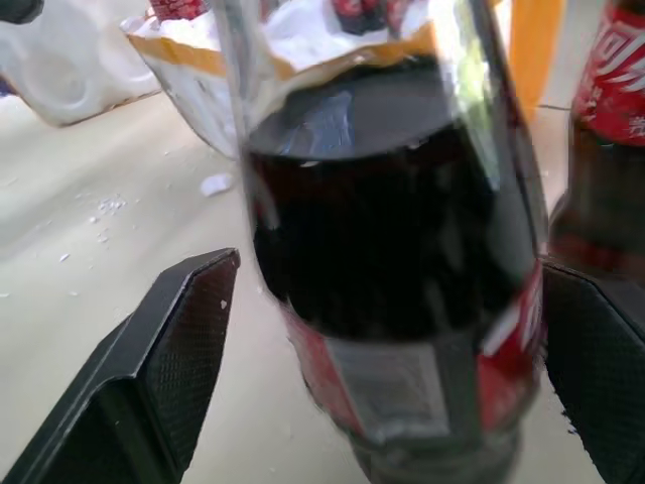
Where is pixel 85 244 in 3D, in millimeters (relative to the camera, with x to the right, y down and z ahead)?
(-169, 2, 286)

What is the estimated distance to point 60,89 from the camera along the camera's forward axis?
43.4 cm

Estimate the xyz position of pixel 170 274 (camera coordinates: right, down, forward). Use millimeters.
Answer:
(-28, 6, 76)

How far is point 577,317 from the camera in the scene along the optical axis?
0.07 m

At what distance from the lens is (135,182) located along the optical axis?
33.1 cm

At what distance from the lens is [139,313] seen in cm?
6.6

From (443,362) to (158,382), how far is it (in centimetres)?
4.4

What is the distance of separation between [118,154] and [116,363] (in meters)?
0.38

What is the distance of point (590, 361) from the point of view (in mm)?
69

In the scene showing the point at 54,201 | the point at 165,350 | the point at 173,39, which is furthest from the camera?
the point at 54,201

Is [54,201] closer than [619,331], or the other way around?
[619,331]

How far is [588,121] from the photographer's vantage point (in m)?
0.12

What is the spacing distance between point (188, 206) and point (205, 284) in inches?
8.66

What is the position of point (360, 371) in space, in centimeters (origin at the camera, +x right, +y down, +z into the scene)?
(0.7, 2.2, 6.6)

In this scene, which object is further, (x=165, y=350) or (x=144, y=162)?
(x=144, y=162)

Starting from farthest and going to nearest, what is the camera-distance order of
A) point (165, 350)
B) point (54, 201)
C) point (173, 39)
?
point (54, 201) > point (173, 39) > point (165, 350)

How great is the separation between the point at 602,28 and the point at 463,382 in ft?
0.34

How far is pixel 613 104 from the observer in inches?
4.37

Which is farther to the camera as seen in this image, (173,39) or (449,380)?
(173,39)

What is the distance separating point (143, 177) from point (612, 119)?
1.043ft

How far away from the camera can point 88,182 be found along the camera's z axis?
35.5 centimetres

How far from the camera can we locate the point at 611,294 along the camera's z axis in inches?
2.64

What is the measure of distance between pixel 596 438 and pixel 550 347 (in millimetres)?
17
